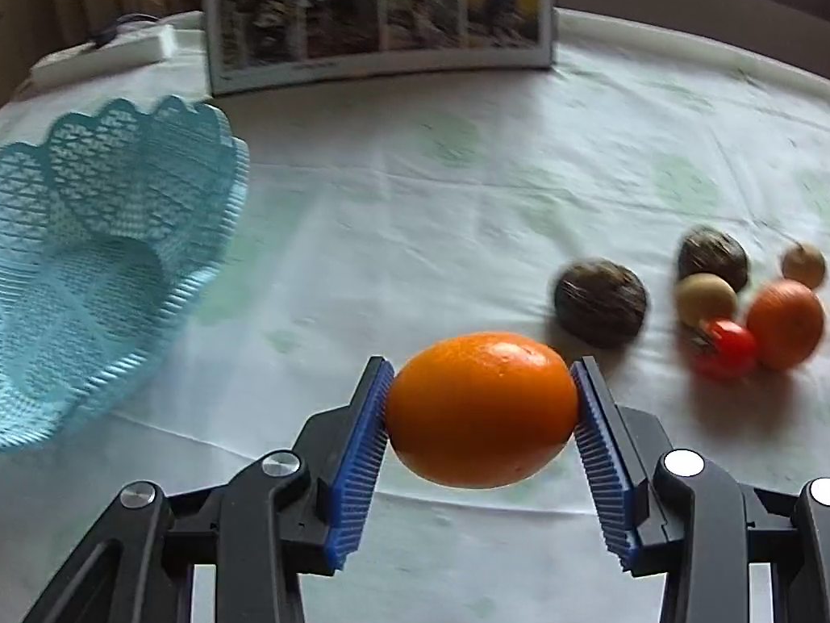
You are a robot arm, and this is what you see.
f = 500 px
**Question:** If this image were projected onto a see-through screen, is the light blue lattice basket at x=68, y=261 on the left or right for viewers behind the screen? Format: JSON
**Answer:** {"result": "right"}

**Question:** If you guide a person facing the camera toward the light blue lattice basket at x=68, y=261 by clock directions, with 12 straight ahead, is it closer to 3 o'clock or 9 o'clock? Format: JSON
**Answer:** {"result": "3 o'clock"}

